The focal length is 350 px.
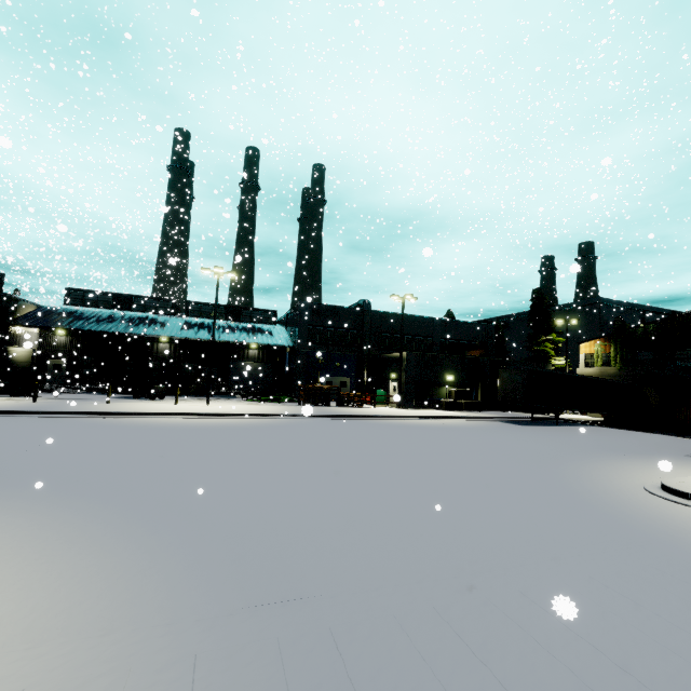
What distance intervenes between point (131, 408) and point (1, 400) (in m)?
10.1

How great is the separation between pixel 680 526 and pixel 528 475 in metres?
3.86

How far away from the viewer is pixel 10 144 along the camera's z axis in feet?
14.6

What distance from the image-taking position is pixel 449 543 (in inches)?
244

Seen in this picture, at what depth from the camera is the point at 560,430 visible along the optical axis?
23250mm

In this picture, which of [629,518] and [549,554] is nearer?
[549,554]

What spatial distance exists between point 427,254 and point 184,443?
11.8m

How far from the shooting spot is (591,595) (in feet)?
16.0

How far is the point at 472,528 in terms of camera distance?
22.6 feet

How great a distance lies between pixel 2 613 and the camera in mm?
3936

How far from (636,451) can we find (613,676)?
1729cm

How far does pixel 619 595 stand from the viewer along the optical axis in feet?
16.1

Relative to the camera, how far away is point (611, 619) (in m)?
4.37

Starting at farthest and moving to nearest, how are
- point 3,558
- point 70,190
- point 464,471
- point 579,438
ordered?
1. point 579,438
2. point 70,190
3. point 464,471
4. point 3,558

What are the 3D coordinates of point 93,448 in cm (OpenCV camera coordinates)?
(-856, 350, 1173)

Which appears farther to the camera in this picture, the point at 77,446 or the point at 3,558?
the point at 77,446

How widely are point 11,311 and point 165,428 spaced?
2445 centimetres

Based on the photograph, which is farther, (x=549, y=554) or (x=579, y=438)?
(x=579, y=438)

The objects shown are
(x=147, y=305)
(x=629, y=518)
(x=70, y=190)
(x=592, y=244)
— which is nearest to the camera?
(x=629, y=518)

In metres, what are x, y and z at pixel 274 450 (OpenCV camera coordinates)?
(-2.62, 3.91, 12.82)

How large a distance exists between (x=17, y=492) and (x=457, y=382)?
30.0m

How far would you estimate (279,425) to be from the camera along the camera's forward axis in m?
18.8

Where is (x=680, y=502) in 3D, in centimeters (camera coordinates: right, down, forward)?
(882, 413, 909)
